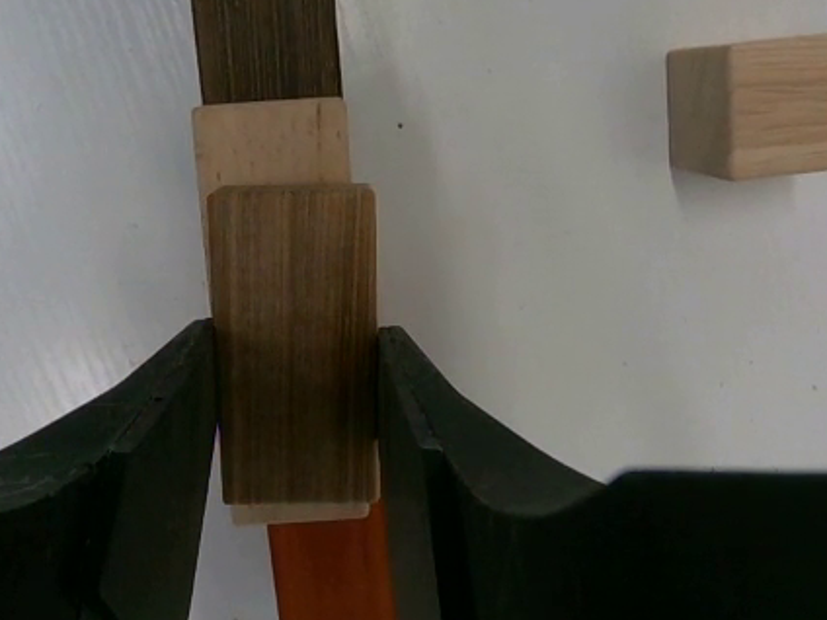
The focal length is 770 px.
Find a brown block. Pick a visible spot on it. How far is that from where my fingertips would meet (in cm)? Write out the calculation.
Where the fingertips would meet: pixel (297, 340), depth ~ 14.9 cm
Brown block: pixel (767, 106), depth ~ 16.3 cm
Ahead = object depth - fingertip depth = 16.3 - 14.9 = 1.4 cm
Right of the fingertips ~ 10.0 cm
Down from the fingertips ~ -4.8 cm
Total distance = sqrt(ahead**2 + right**2 + down**2) = sqrt(1.4**2 + 10.0**2 + (-4.8)**2) = 11.2 cm
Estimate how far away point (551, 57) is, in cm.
18.8
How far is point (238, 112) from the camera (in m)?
0.146
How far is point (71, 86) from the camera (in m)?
0.187
